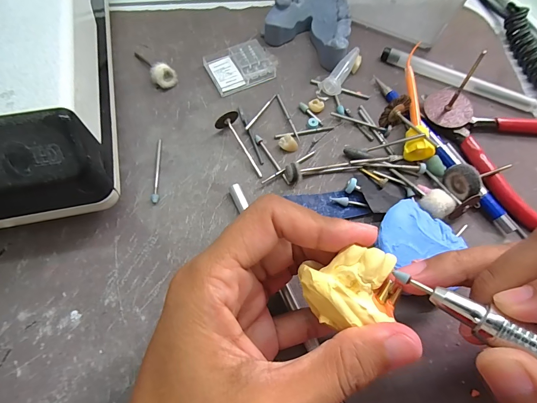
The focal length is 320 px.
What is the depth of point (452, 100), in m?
0.196
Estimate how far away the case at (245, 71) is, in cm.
23.8
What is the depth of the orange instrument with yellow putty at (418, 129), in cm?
22.4
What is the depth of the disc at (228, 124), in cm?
21.0
